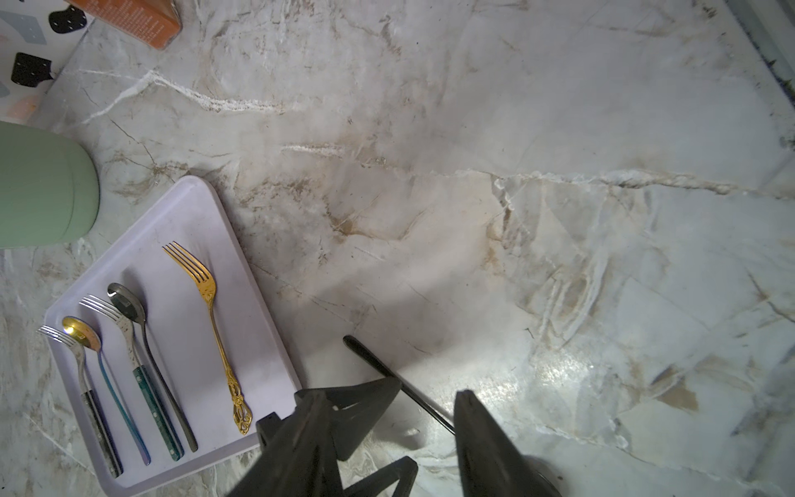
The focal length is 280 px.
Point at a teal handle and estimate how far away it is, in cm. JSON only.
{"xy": [153, 401], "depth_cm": 33.7}
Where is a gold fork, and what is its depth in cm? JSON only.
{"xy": [183, 257], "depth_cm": 31.4}
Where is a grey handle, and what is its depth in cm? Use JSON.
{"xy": [89, 397], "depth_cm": 38.1}
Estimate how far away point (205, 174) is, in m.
0.301
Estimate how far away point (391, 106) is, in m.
0.230
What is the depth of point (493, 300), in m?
0.215
